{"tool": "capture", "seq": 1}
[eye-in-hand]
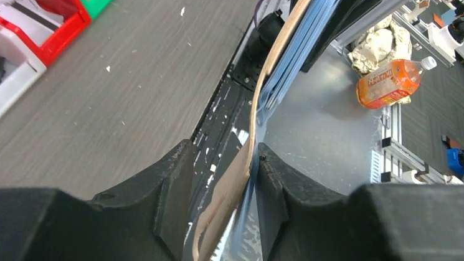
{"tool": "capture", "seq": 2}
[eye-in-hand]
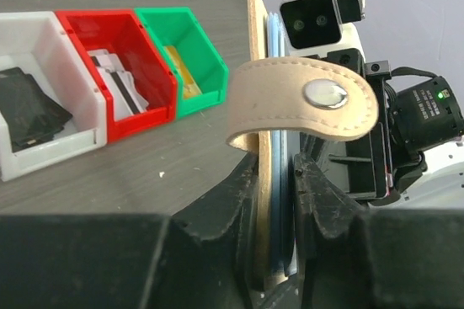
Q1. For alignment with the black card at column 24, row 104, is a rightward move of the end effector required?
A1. No.

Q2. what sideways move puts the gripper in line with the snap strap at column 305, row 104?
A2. Right 0.4 inches.

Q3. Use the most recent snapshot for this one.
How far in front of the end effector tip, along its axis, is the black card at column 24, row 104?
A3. 8.4 inches.

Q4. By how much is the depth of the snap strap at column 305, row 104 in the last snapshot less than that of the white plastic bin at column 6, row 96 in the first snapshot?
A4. 9.9 inches.

